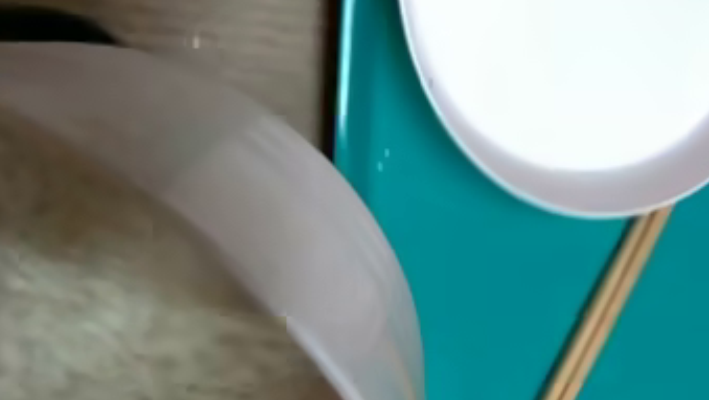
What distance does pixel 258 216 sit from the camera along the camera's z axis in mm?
82

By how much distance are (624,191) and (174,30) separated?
18.3 cm

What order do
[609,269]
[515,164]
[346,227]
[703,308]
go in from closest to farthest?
[346,227], [515,164], [609,269], [703,308]

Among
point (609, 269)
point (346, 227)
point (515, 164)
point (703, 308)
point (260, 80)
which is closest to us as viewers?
point (346, 227)

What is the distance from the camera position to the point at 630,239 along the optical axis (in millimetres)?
289

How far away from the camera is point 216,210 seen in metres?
0.08

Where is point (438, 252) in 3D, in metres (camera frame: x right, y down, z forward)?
(0.034, 0.021, 0.269)

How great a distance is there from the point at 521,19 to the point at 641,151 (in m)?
0.08

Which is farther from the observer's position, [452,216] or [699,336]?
[699,336]

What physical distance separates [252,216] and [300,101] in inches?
6.63

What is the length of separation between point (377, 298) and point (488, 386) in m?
0.21

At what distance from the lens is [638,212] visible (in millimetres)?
268

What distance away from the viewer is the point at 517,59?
255mm

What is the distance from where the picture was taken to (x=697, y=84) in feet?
0.92

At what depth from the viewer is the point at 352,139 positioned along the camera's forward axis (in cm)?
24.2

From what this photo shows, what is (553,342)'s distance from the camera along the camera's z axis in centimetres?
29.3

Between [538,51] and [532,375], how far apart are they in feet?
0.46

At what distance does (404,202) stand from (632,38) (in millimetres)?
114

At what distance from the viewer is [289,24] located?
239 mm

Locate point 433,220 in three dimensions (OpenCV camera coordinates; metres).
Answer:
(0.032, 0.008, 0.265)

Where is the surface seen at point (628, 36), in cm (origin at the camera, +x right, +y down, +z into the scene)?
(11.1, -6.6, 26.6)

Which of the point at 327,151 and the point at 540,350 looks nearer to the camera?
the point at 327,151

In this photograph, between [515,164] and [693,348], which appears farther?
[693,348]
